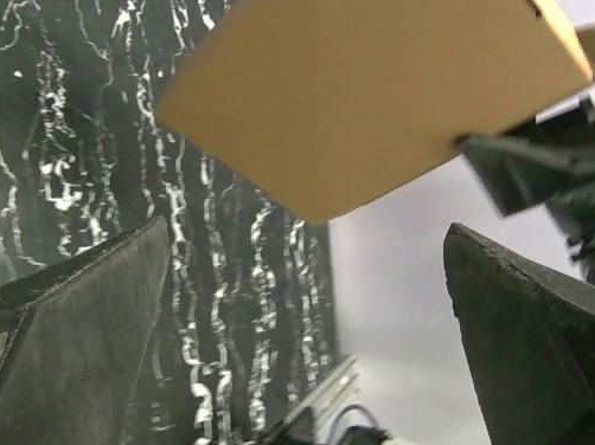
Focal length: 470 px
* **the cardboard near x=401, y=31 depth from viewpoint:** 27.8 centimetres
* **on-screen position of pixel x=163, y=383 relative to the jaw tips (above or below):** below
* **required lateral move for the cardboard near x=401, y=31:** right
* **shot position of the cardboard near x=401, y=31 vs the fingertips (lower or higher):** higher
